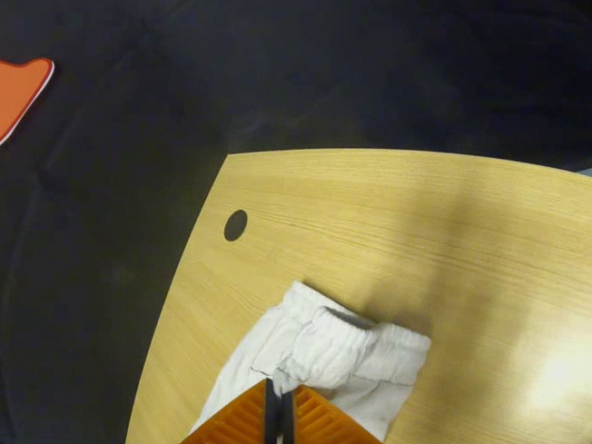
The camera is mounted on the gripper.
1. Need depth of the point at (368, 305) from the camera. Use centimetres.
24.9 centimetres
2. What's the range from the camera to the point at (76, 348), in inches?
13.3 inches
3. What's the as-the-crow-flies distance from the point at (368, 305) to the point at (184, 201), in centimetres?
36.9 centimetres
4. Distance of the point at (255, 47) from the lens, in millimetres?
434 millimetres
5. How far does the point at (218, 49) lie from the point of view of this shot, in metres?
0.412 metres
